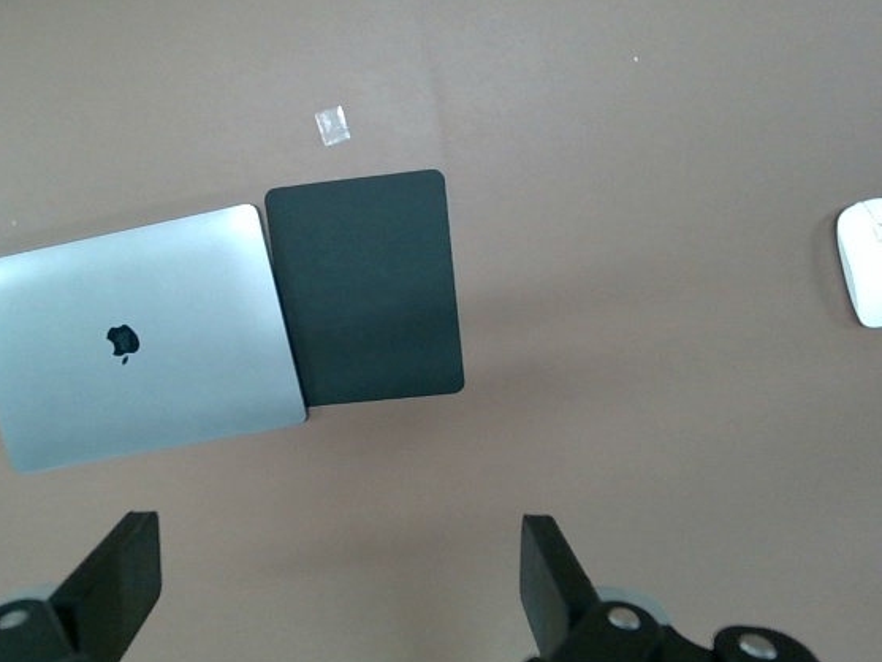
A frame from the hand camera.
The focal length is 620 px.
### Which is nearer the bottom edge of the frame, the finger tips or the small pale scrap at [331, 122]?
the finger tips

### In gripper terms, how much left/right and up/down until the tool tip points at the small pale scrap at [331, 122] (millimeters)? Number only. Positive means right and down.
(-33, -181)

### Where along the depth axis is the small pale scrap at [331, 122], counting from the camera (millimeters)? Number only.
539

